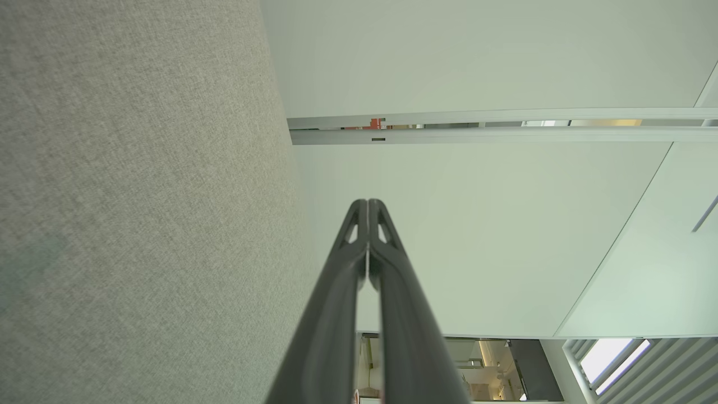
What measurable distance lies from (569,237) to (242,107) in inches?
39.76

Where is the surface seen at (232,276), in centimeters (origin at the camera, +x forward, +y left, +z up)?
(24.0, 11.3, -7.6)

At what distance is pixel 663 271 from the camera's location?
945 millimetres

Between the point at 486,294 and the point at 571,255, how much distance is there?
1.089 ft

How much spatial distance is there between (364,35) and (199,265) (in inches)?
21.24

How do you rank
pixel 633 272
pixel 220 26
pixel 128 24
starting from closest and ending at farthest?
pixel 128 24
pixel 220 26
pixel 633 272

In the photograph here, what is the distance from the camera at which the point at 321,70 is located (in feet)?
2.01

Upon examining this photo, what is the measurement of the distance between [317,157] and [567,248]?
86.6 centimetres

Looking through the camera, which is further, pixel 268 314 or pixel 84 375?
pixel 268 314

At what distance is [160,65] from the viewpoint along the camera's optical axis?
0.17 metres

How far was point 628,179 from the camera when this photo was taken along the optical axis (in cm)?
72.6

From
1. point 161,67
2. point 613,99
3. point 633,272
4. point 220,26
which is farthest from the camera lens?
point 633,272

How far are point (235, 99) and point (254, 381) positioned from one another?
28.0 centimetres

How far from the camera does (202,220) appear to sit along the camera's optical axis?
20.3cm

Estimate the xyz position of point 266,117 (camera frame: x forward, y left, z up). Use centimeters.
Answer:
(31.3, 10.8, 8.5)

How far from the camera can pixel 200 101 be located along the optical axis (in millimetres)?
203

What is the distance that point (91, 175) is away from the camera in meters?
0.13

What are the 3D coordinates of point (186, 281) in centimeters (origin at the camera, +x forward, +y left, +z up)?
(18.7, 12.2, -6.3)

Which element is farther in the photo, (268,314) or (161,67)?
(268,314)

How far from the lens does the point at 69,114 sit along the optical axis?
0.12m

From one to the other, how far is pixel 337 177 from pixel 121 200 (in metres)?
0.64

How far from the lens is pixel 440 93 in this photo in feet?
2.04

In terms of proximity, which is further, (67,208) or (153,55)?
(153,55)
